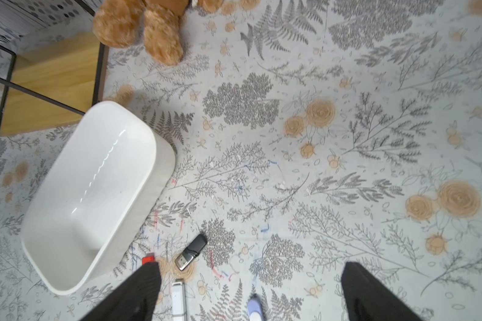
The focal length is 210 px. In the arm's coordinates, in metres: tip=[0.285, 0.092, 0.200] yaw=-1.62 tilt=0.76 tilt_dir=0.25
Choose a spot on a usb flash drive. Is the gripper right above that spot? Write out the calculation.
Usb flash drive: pixel (177, 290)
Where the gripper would land: (290, 234)
Error right in the image ≈ -0.163 m
Error up in the image ≈ -0.077 m
Image right, in the arm's axes = (cos(yaw), sin(yaw)) = (cos(-1.62), sin(-1.62)) = (-0.049, -0.999)
Image up, in the arm's axes = (-sin(yaw), cos(yaw)) = (0.999, -0.049)
Move = error right × image right + error up × image up = -0.163 × (-0.049, -0.999) + (-0.077) × (0.999, -0.049) = (-0.069, 0.167) m
New position = tip + move = (0.285, 0.092) + (-0.069, 0.167) = (0.216, 0.259) m
Distance to move = √((-0.069)² + 0.167²) = 0.181 m
Lined up (within 0.02 m)? 0.181 ≥ 0.02, so no
